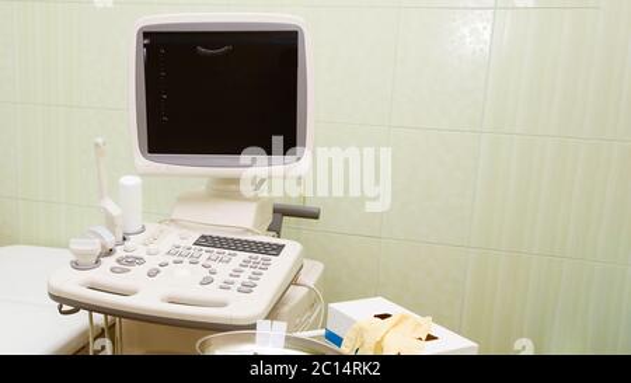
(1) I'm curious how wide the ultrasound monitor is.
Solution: 0.36m
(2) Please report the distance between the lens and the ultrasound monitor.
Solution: 1.60m
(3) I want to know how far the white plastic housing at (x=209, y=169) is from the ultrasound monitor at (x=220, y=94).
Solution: 0.15m
